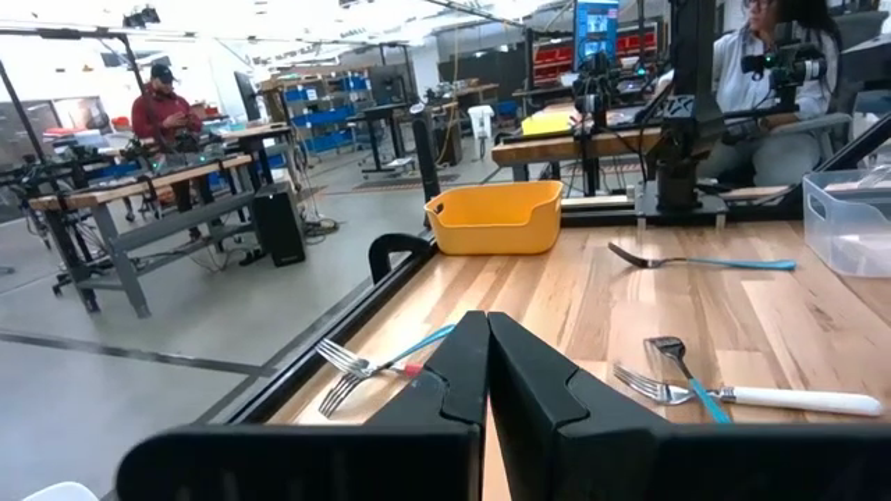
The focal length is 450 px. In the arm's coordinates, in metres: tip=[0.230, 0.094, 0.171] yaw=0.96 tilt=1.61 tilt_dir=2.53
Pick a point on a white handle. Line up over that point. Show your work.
White handle: at (809, 401)
Going straight down, the gripper lands: below the picture
Gap right in the picture ≈ 0.215 m
Gap up in the picture ≈ 0.167 m
Picture right, in the arm's axes = (cos(yaw), sin(yaw)) = (cos(0.96), sin(0.96)) = (0.574, 0.819)
Picture up, in the arm's axes = (-sin(yaw), cos(yaw)) = (-0.819, 0.574)
Move = gap right × picture right + gap up × picture up = 0.215 × (0.574, 0.819) + 0.167 × (-0.819, 0.574) = (-0.013, 0.272) m
Target = tip + move = (0.230, 0.094) + (-0.013, 0.272) = (0.217, 0.366) m
Length of the move = √((-0.013)² + 0.272²) = 0.272 m
Lined up already (within 0.02 m)? 0.272 ≥ 0.02, so no
